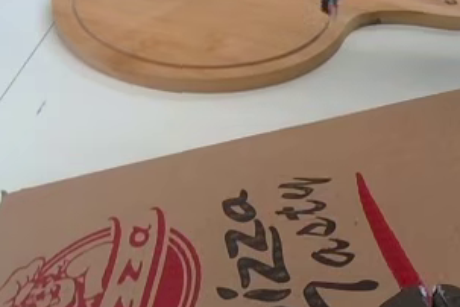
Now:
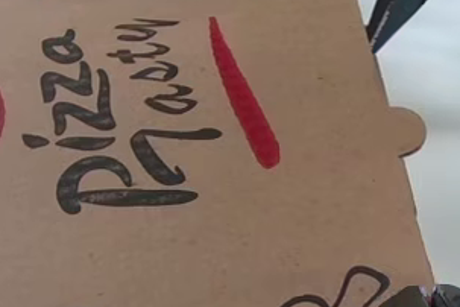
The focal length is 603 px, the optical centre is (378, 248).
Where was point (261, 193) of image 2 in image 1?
out of view
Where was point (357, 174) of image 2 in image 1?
out of view
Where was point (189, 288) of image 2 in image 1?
out of view
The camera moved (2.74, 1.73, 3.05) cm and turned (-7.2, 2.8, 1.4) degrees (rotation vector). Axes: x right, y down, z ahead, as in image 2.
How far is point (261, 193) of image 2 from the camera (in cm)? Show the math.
Match in image 1: out of view, so can't triangulate
Estimated depth ≈ 12.3 cm
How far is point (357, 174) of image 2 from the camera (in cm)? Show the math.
Match in image 1: out of view, so can't triangulate
Estimated depth ≈ 12.4 cm
